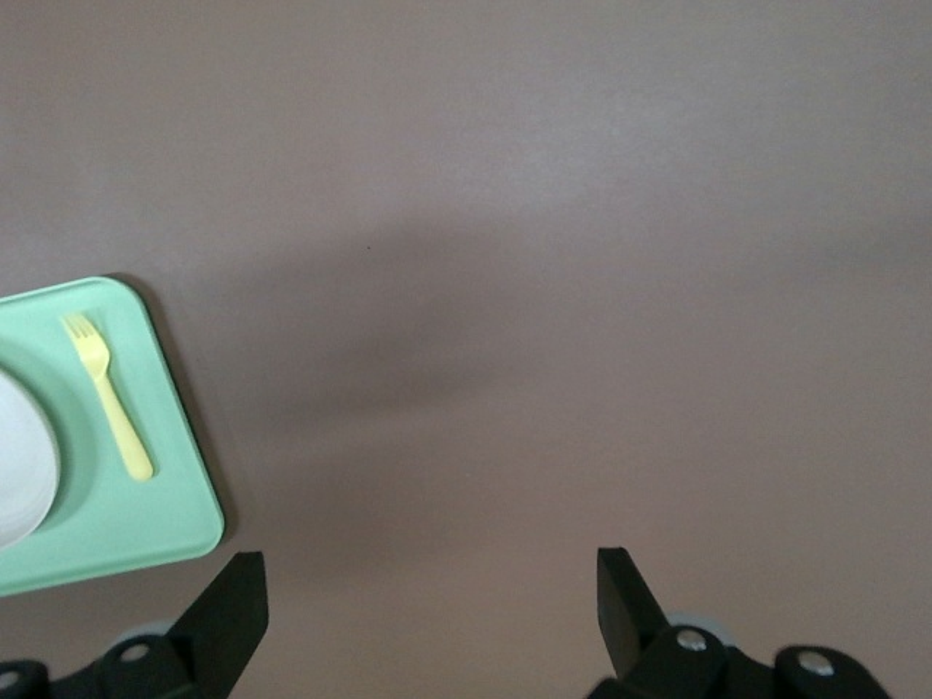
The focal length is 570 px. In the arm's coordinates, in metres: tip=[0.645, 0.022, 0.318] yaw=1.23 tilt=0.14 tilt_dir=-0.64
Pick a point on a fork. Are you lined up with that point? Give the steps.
Fork: at (109, 393)
Going straight down, the gripper lands at: (468, 329)
Gap right in the picture ≈ -0.311 m
Gap up in the picture ≈ -0.055 m
Picture right, in the arm's axes = (cos(yaw), sin(yaw)) = (cos(1.23), sin(1.23)) = (0.334, 0.942)
Picture up, in the arm's axes = (-sin(yaw), cos(yaw)) = (-0.942, 0.334)
Move = gap right · picture right + gap up · picture up = -0.311 · (0.334, 0.942) + (-0.055) · (-0.942, 0.334) = (-0.052, -0.311) m
New position = tip + move = (0.645, 0.022) + (-0.052, -0.311) = (0.593, -0.289) m
Distance to move = √((-0.052)² + (-0.311)²) = 0.315 m
Lined up (within 0.02 m)? 0.315 ≥ 0.02, so no
